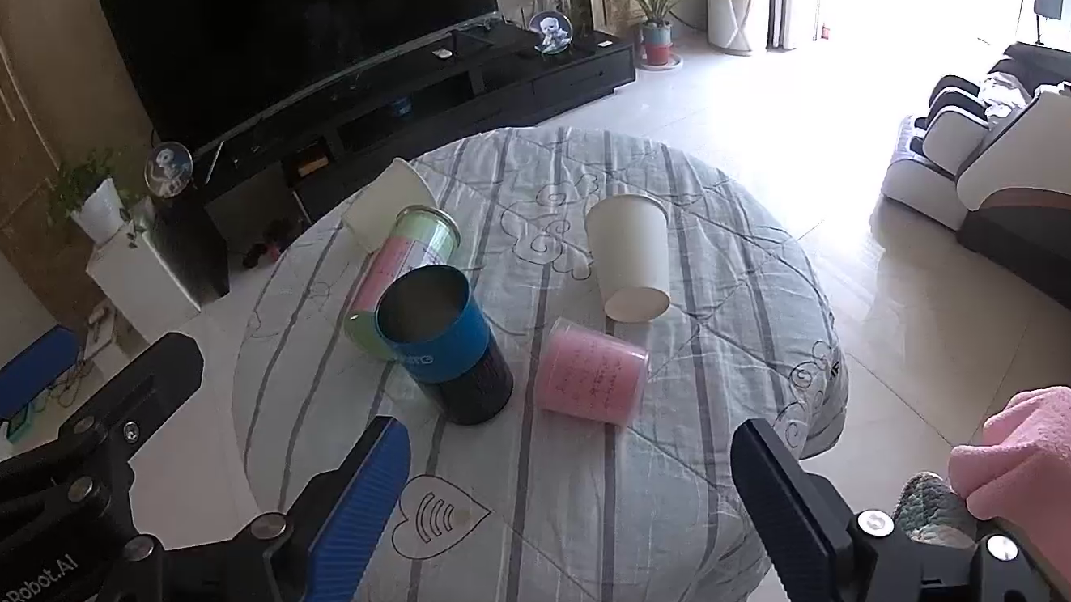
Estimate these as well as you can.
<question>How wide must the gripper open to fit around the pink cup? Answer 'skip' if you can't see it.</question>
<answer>around 6.9 cm</answer>
